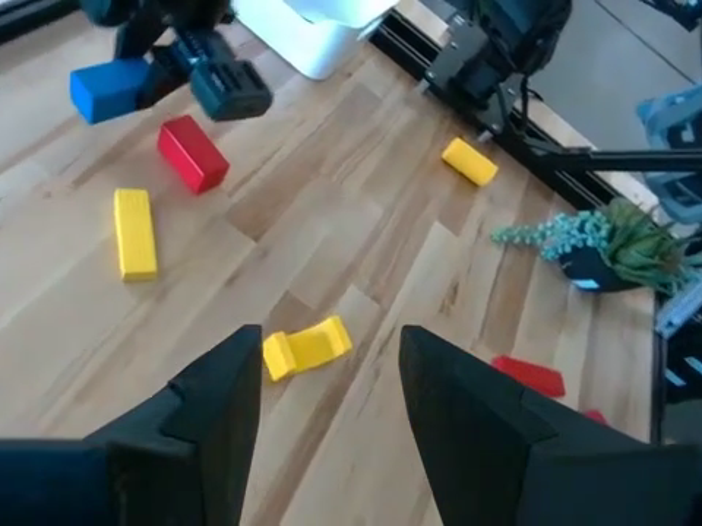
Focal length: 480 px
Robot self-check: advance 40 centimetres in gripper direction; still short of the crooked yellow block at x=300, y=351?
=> no
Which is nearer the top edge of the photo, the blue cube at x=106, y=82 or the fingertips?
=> the blue cube at x=106, y=82
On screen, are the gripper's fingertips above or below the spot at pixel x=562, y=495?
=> above
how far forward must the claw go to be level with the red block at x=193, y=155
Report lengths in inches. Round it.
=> about 12 inches
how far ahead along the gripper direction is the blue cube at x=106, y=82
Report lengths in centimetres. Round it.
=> about 28 centimetres
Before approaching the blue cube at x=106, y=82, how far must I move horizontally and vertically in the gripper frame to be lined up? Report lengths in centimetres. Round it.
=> 15 centimetres to the left; 7 centimetres up
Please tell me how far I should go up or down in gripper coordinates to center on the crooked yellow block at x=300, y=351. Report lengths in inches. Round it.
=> 5 inches down
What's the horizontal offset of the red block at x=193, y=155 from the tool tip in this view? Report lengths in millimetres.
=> 96 millimetres to the left
